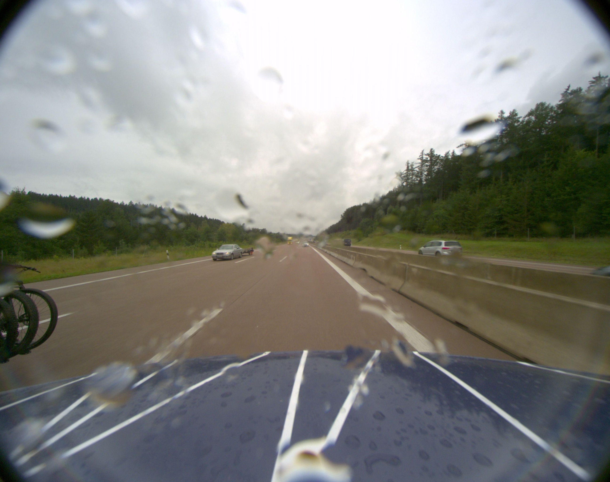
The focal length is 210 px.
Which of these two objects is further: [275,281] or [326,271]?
[326,271]

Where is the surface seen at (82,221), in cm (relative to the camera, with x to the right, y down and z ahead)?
(-5354, -529, 5118)

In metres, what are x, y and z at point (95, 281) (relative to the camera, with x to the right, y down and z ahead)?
(-10.17, 1.83, 10.34)

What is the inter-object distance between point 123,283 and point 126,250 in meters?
39.4

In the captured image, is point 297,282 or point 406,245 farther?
point 406,245

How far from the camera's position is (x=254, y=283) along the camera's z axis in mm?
8596

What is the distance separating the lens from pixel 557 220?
97.3 feet

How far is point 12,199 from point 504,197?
77.4 m

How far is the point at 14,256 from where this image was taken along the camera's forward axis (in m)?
28.9

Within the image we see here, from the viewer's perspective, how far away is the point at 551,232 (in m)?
30.4

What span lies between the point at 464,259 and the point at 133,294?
19328 millimetres

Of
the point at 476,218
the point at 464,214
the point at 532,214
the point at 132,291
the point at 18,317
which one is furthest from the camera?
the point at 464,214

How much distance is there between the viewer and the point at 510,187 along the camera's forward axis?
133 ft

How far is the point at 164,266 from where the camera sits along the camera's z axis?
54.1 ft

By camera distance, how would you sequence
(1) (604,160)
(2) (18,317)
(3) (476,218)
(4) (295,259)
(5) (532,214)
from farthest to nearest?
(3) (476,218) → (5) (532,214) → (1) (604,160) → (4) (295,259) → (2) (18,317)

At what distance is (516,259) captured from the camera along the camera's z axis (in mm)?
21071

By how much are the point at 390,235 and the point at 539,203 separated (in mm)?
47357

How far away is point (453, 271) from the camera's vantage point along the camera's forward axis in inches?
283

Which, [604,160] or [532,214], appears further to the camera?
[532,214]

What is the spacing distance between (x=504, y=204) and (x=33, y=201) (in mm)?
74471

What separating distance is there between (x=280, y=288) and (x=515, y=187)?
53.7 metres

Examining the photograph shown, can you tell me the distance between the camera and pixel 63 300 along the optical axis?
2.84 meters

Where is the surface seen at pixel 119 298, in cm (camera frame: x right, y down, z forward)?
(-601, 178, 688)
